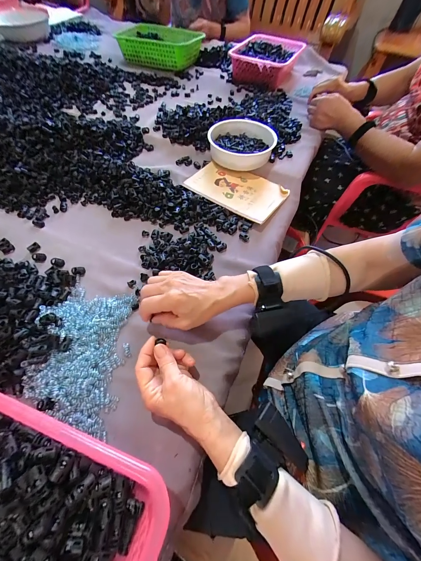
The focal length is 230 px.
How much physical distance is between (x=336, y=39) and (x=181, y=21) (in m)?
1.097

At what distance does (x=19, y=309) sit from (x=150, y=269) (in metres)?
0.193

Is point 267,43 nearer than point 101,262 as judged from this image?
No

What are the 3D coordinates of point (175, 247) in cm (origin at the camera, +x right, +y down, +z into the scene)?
(-6.6, -6.2, 43.1)

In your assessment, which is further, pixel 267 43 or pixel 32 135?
pixel 267 43

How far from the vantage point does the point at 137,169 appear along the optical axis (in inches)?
20.04

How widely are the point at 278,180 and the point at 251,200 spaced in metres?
0.102

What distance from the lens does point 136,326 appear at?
0.357 m

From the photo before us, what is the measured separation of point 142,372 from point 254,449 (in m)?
0.149

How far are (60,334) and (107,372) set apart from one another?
0.280 ft

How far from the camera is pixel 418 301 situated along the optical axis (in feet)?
0.733

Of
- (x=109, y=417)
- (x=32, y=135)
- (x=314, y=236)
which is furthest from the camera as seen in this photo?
(x=314, y=236)

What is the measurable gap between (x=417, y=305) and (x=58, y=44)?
4.980ft

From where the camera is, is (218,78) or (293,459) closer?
(293,459)

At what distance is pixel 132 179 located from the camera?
0.492m

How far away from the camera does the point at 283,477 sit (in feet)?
0.761

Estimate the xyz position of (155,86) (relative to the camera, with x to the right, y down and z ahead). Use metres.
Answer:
(-0.190, -0.674, 0.805)

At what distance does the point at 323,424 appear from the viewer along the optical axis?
27.5cm

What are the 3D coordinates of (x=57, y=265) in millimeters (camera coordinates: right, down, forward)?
(-270, -26, 409)

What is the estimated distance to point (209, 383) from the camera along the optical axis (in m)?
0.315

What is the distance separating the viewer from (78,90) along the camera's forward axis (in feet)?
2.293

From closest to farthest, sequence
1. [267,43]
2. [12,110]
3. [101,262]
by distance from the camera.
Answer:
1. [101,262]
2. [12,110]
3. [267,43]

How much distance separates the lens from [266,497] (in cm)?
21.3
